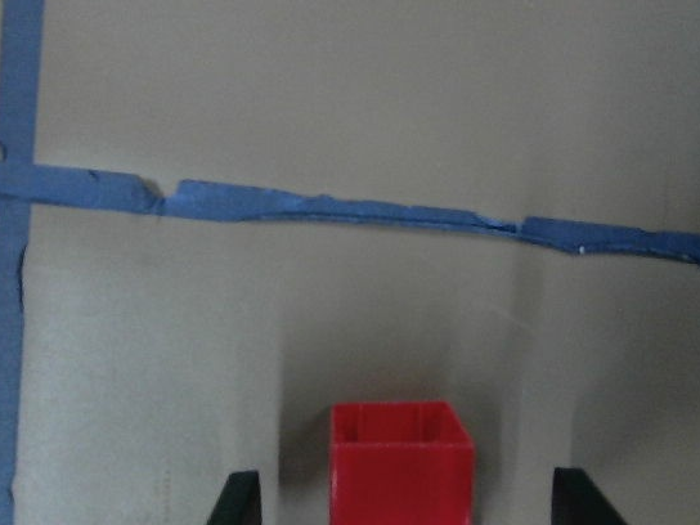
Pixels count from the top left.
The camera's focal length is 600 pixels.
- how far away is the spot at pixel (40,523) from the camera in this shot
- The picture puts the spot at pixel (40,523) at a depth of 0.162 m.
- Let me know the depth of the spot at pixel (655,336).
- The camera sees the spot at pixel (655,336) at a depth of 0.161 m.
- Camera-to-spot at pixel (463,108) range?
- In camera coordinates, the spot at pixel (463,108) has a depth of 0.157 m.
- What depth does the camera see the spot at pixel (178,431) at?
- The spot at pixel (178,431) sits 0.161 m from the camera.
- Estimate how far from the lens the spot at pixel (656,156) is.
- From the lens, the spot at pixel (656,156) is about 0.158 m away.
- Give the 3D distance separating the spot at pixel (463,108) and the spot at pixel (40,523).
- The spot at pixel (463,108) and the spot at pixel (40,523) are 0.159 m apart.
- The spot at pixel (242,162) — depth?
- The spot at pixel (242,162) has a depth from the camera of 0.157 m.
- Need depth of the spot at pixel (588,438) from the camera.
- The estimated depth of the spot at pixel (588,438) from the camera is 0.162 m.
